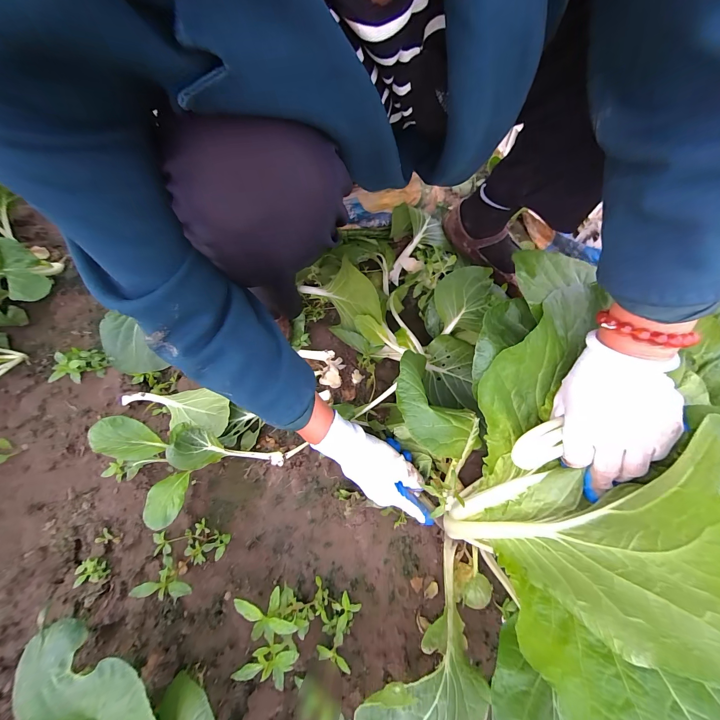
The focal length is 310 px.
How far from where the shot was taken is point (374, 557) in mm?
420

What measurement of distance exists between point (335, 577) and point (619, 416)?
14.91 inches

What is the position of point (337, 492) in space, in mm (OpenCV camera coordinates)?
(-33, 193, 457)

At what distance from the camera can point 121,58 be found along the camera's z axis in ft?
0.427

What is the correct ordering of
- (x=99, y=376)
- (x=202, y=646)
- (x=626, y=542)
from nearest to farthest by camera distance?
(x=626, y=542) < (x=202, y=646) < (x=99, y=376)

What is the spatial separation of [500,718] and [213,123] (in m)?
0.453

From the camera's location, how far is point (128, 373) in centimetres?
52.2

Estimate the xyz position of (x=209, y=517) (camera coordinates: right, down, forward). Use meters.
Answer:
(-0.216, 0.228, 0.453)

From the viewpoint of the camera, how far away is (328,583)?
0.411 meters

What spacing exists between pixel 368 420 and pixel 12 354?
616 mm

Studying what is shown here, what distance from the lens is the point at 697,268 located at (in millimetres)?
223

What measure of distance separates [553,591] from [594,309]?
28.4 cm

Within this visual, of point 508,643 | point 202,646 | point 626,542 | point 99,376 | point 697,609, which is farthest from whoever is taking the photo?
point 99,376

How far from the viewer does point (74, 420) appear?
50.9 cm

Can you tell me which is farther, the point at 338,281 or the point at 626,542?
the point at 338,281

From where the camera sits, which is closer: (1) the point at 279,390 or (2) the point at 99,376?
(1) the point at 279,390

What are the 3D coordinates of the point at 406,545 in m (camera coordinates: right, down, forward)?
(0.063, 0.249, 0.422)

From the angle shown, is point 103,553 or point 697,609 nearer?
point 697,609

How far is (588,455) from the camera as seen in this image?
0.963ft

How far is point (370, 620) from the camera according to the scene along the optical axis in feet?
1.307

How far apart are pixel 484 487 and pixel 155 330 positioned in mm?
394

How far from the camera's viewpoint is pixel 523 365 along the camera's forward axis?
32.9 centimetres

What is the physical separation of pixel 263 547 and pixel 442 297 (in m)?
0.446
